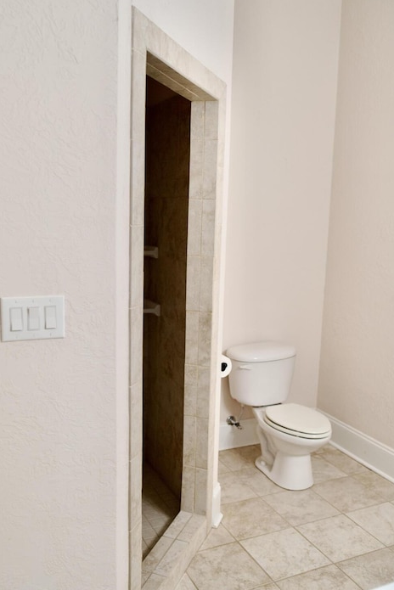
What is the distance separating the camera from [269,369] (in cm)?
302

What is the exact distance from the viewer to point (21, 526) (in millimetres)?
1419

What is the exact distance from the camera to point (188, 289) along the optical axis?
2235 millimetres

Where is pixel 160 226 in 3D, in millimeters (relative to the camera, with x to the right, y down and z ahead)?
(-191, -356, 2744)

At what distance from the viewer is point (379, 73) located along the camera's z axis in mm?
2913

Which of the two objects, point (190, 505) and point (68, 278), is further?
point (190, 505)

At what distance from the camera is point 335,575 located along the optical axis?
214 centimetres

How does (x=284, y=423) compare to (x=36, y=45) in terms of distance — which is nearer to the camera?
(x=36, y=45)

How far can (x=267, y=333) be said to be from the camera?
327 centimetres

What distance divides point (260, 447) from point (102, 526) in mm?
1934

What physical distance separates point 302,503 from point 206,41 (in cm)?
218

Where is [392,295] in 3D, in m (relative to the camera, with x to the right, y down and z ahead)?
(1.07, 0.01, 2.89)

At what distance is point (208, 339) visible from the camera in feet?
7.28

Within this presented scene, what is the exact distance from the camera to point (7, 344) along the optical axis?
1.34m

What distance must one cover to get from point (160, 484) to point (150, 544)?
20.8 inches

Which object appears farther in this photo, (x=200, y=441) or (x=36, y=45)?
(x=200, y=441)

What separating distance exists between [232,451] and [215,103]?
2084 mm

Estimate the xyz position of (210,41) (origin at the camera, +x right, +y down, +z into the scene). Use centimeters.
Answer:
(5, -94, 198)

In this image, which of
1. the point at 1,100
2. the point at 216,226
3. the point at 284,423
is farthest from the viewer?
the point at 284,423

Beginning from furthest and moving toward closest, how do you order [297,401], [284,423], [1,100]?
[297,401], [284,423], [1,100]

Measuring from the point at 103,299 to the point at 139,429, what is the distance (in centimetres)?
44

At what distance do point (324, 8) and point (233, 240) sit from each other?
1.45m

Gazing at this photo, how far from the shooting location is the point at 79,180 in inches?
53.9
